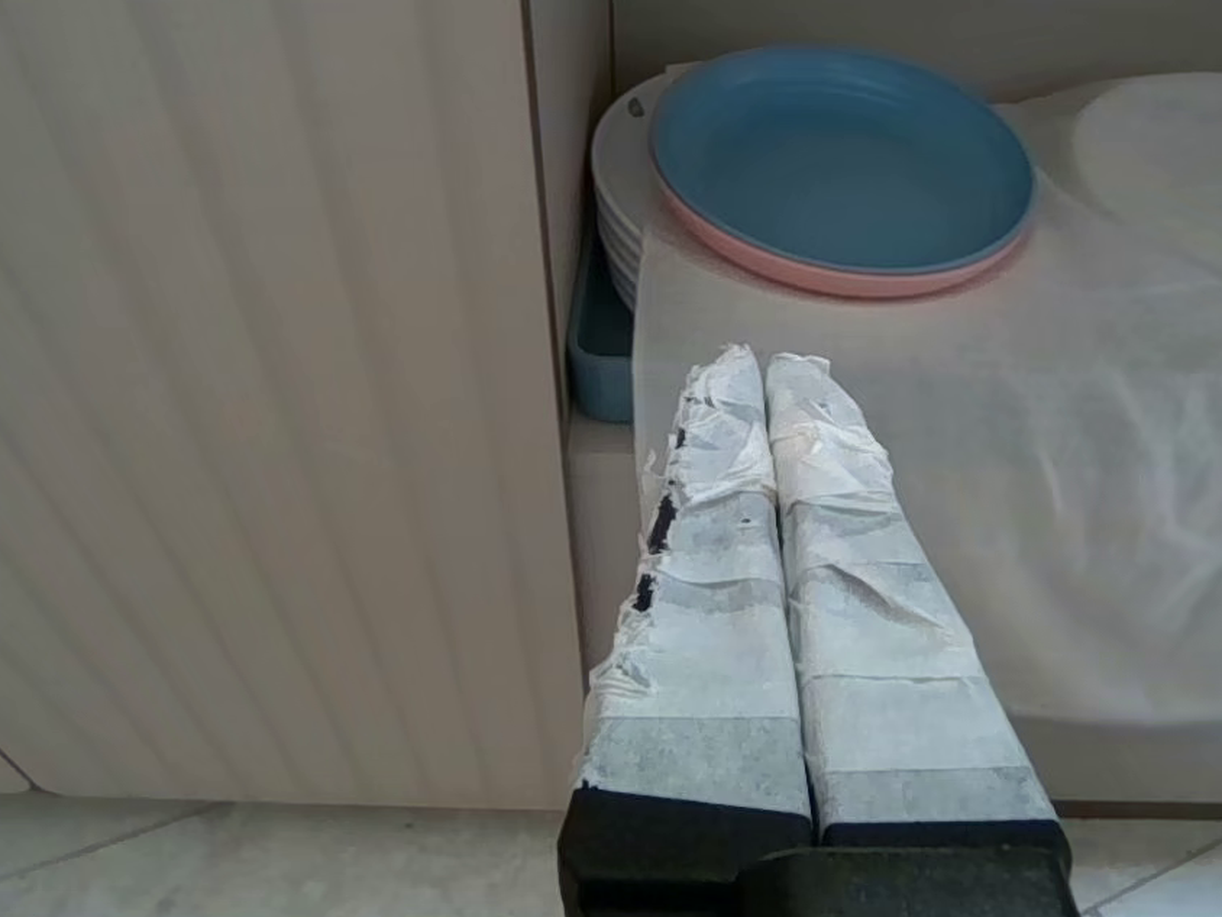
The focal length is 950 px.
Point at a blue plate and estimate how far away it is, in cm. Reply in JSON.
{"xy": [839, 158], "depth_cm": 51.1}
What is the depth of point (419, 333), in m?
0.373
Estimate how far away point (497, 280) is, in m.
0.354
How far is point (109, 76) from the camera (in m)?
0.300
